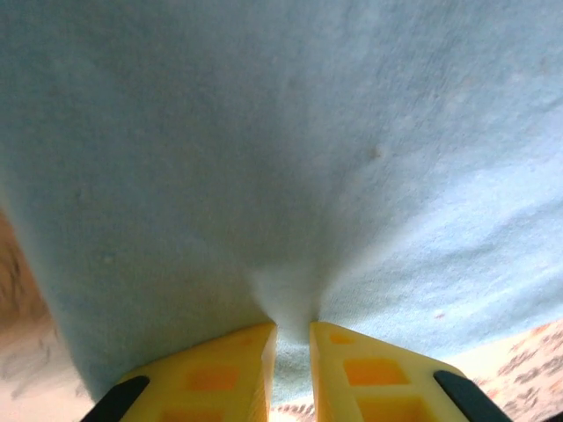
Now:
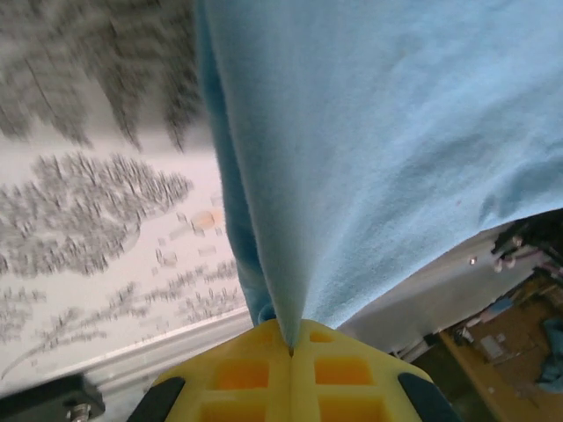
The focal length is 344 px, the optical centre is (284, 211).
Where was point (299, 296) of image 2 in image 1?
moved
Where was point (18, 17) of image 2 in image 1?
out of view
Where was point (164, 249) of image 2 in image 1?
out of view
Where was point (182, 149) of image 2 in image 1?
out of view
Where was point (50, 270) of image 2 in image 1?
out of view
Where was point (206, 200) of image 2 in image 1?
out of view
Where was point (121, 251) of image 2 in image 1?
out of view
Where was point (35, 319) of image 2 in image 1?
out of view
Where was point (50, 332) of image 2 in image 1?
out of view
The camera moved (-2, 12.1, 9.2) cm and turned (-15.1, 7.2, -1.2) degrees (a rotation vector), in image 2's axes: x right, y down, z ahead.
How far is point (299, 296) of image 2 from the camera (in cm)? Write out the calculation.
Match in image 1: it moved, so can't triangulate
Depth by eye ≈ 9.4 cm
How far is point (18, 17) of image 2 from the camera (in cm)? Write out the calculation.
Match in image 1: out of view, so can't triangulate
Depth by eye ≈ 6.7 cm
